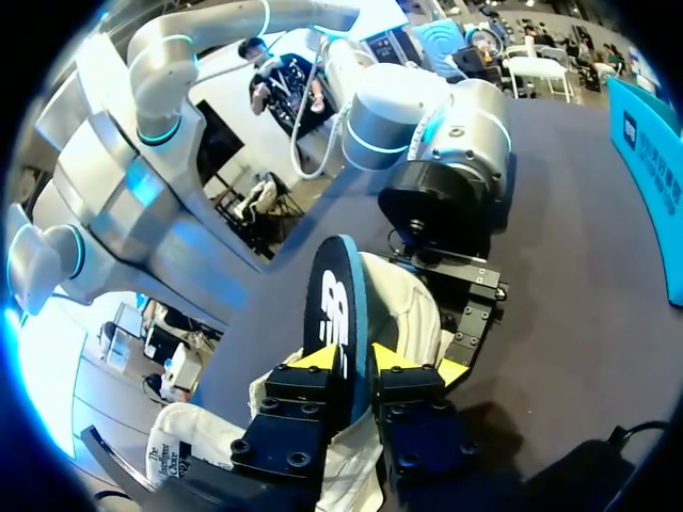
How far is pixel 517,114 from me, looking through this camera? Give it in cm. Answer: 33.8 centimetres
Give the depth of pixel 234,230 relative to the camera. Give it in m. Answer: 1.843 metres
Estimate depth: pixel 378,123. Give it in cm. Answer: 23.2 centimetres
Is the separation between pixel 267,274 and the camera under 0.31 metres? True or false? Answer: false
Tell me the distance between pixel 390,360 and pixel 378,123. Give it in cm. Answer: 25.2 centimetres
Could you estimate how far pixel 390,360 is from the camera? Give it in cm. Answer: 9.4 centimetres
